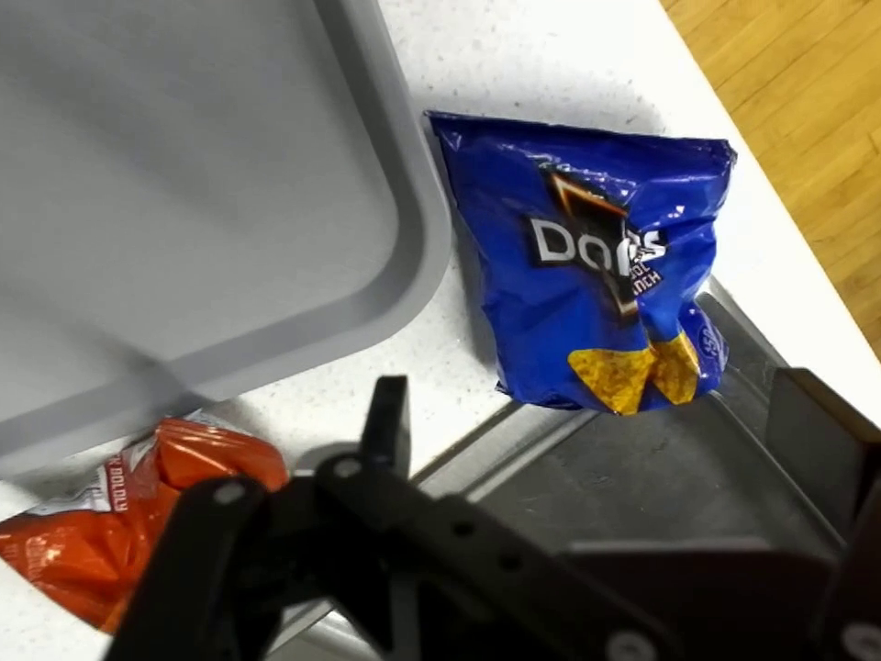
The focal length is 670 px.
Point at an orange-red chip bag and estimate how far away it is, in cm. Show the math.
Position in the image: (109, 527)
Edges: (37, 589), (222, 428)
Size in pixels = sqrt((222 - 37)**2 + (589 - 428)**2) = 245 px
Actual size ~ 9.9 cm
Depth = focal length * actual size / size in pixels = 670 * 9.9 / 245 = 27.1 cm
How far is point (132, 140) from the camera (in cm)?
24.4
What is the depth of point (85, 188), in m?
0.250
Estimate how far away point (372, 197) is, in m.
0.271
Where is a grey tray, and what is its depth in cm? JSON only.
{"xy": [145, 184], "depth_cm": 25.3}
